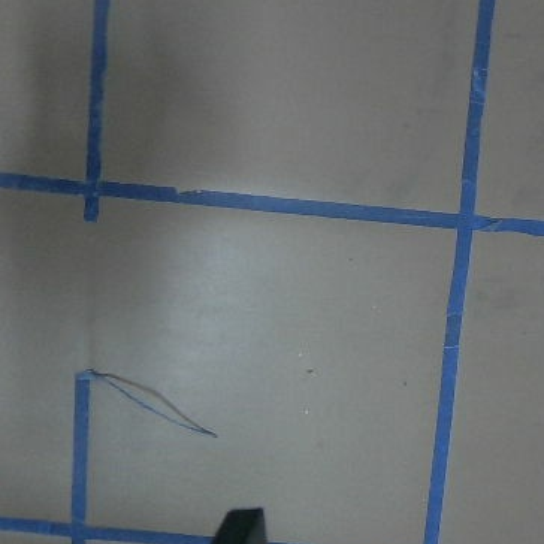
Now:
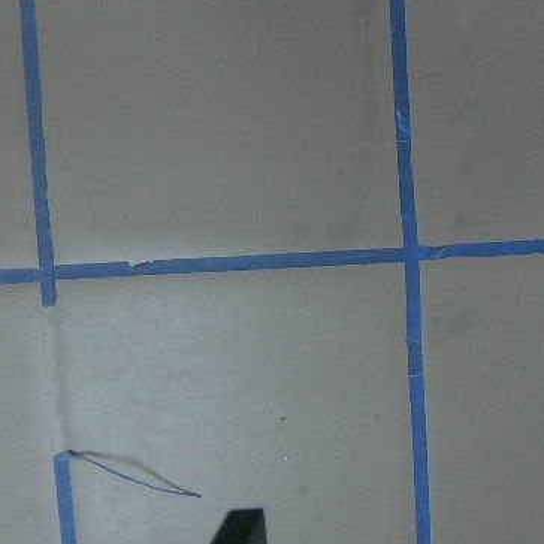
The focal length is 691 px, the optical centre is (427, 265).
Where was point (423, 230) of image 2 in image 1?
[482, 199]
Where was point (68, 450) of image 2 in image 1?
[90, 370]
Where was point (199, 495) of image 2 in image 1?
[215, 435]
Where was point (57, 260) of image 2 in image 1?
[104, 176]
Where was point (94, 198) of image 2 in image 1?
[149, 117]
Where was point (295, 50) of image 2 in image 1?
out of view
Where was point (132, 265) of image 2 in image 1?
[179, 192]
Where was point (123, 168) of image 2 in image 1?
[182, 90]
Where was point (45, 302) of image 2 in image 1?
[87, 217]
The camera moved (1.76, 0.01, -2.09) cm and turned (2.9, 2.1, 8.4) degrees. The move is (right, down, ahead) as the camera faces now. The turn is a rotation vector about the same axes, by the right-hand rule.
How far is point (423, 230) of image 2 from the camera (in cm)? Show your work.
Match in image 1: (482, 199)
Lens distortion: small
With the camera's turn undone = (482, 199) rotated by (-2.9, -2.1, -8.4) degrees = (449, 229)
Shift in x = 449 − 423 = 26 px
Pixels from centre = 449 − 427 = 22 px
Depth = (focal length × move right − pixels from centre × move ahead) / shift = (691 × 1.76 − 22 × (-2.09)) / 26 = (1216.16 − (-45.98)) / 26 = 1262.14 / 26 = 48.5 cm
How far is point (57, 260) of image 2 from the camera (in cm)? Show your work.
Match in image 1: (104, 176)
Lens distortion: small
With the camera's turn undone = (104, 176) rotated by (-2.9, -2.1, -8.4) degrees = (67, 261)
Shift in x = 67 − 57 = 10 px
Pixels from centre = 67 − 427 = -360 px
Depth = (focal length × move right − pixels from centre × move ahead) / shift = (691 × 1.76 − (-360) × (-2.09)) / 10 = (1216.16 − 752.4) / 10 = 463.76 / 10 = 46.4 cm
